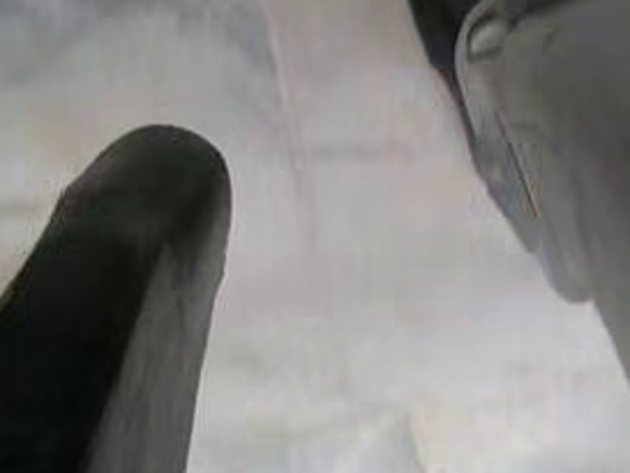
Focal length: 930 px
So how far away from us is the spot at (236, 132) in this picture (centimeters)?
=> 59.7 cm
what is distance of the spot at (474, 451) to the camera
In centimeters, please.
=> 66.1 cm
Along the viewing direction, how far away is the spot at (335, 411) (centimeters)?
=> 65.3 cm
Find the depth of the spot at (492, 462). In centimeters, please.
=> 66.3 cm
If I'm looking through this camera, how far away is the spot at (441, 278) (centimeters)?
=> 62.1 cm
